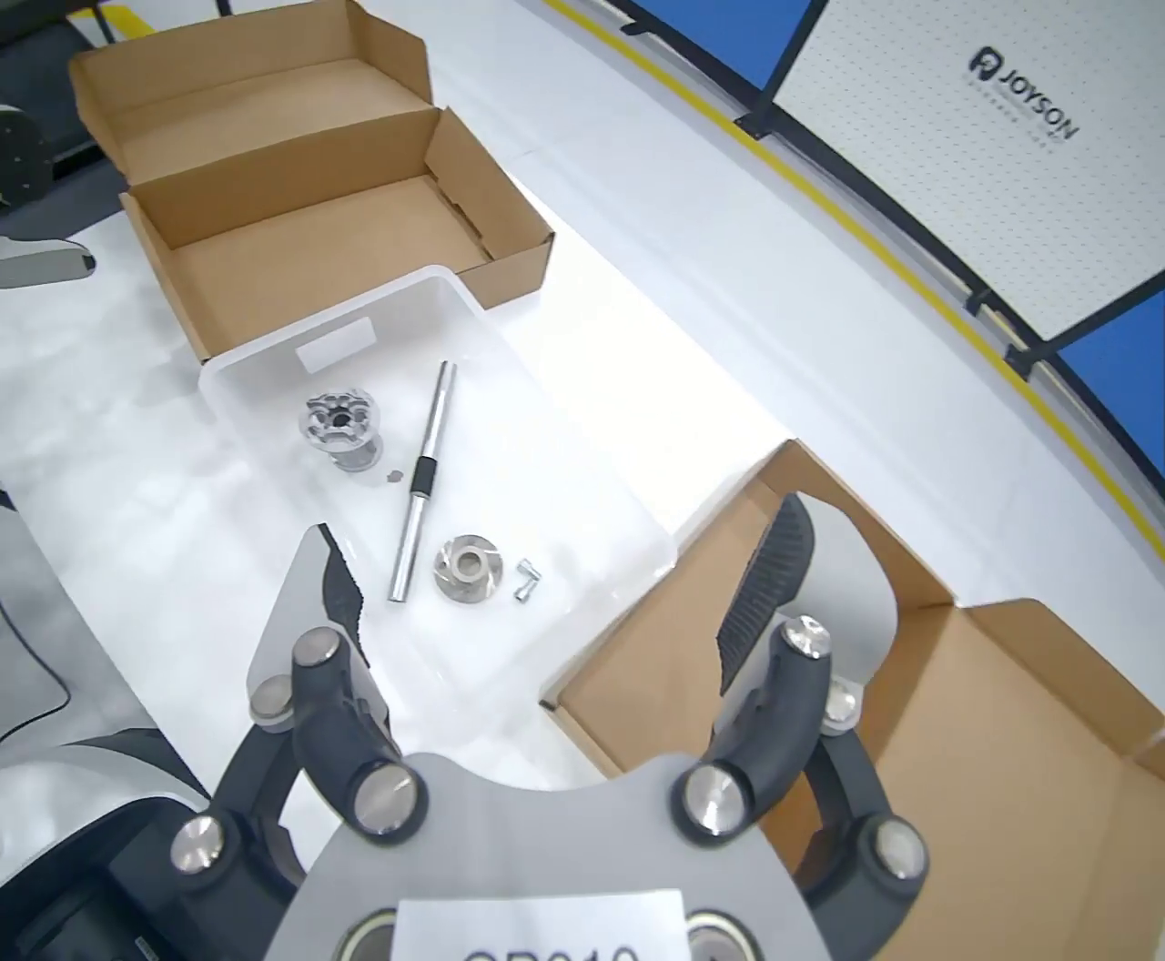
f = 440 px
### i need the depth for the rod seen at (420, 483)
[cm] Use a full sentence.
The rod seen at (420, 483) has a depth from the camera of 35 centimetres.

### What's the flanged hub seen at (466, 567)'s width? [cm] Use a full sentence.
For the flanged hub seen at (466, 567), the width is 5 centimetres.

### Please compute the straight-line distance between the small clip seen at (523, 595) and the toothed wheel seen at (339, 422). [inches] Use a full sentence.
Measured in 3D, the distance from the small clip seen at (523, 595) to the toothed wheel seen at (339, 422) is 8 inches.

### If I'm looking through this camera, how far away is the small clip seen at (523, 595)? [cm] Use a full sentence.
The distance from the camera to the small clip seen at (523, 595) is 35 centimetres.

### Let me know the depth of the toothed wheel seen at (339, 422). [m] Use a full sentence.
Seen from the camera, the toothed wheel seen at (339, 422) lies at a depth of 0.33 metres.

